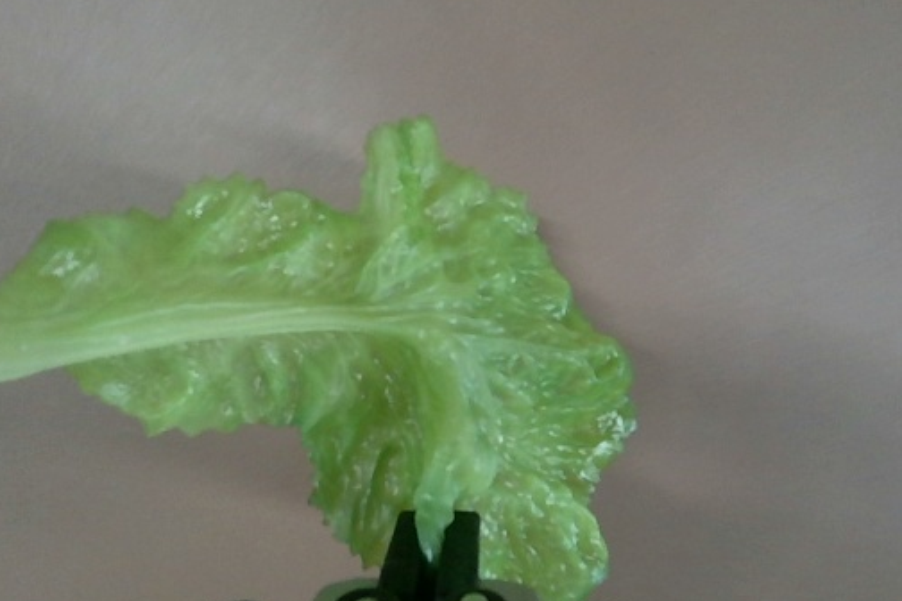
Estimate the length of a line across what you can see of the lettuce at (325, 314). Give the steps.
True size ≈ 13.3 cm
Edges: (77, 220), (630, 430)
Size in pixels = √((630 − 77)² + (430 − 220)²) = 592 px
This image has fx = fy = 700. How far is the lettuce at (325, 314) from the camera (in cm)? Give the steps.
Depth = focal length × true size / size in pixels = 700 × 13.3 / 592 = 15.7 cm
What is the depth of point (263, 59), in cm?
22.8
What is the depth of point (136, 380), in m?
0.147
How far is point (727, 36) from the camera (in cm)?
23.6
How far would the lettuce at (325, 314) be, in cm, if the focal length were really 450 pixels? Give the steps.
Depth = focal length × true size / size in pixels = 450 × 13.3 / 592 = 10.1 cm
